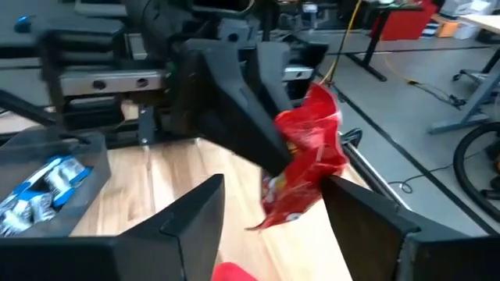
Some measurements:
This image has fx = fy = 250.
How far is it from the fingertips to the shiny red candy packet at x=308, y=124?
1.2 in
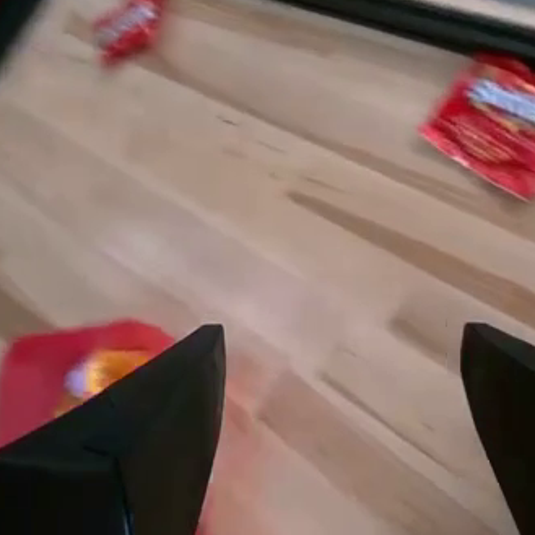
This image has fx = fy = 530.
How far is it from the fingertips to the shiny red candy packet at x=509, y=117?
10.2 in
